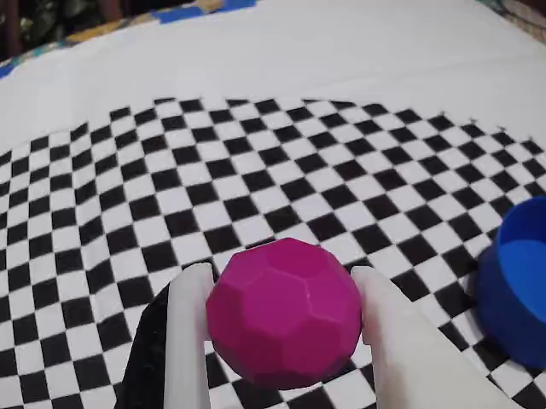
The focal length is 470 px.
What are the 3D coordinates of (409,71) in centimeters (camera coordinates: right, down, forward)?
(10.1, -12.7, 43.4)

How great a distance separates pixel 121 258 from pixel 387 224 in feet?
0.538

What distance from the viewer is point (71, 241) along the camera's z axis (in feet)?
0.874

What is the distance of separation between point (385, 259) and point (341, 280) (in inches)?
6.52

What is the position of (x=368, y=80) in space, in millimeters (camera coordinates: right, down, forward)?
(57, -111, 416)

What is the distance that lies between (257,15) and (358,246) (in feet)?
1.194

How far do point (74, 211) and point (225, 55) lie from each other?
0.760 feet

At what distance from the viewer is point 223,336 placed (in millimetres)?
101

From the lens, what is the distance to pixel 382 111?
38.1 cm

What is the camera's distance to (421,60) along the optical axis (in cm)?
45.4

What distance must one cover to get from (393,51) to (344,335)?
0.419 m

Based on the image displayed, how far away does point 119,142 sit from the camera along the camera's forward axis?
1.100 feet

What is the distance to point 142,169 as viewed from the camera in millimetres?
313

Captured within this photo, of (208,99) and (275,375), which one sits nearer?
(275,375)

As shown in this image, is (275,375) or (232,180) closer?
(275,375)

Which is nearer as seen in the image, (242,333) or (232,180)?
(242,333)

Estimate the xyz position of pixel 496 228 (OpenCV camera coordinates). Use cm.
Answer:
(12.5, 1.8, 28.7)

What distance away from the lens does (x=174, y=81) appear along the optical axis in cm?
40.4

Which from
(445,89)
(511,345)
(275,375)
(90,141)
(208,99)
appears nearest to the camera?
(275,375)

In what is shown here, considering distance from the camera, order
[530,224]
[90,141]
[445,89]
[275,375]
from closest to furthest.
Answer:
1. [275,375]
2. [530,224]
3. [90,141]
4. [445,89]

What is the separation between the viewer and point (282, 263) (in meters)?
0.105

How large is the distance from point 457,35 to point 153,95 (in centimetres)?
36.2

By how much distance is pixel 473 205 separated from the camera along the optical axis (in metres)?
0.302
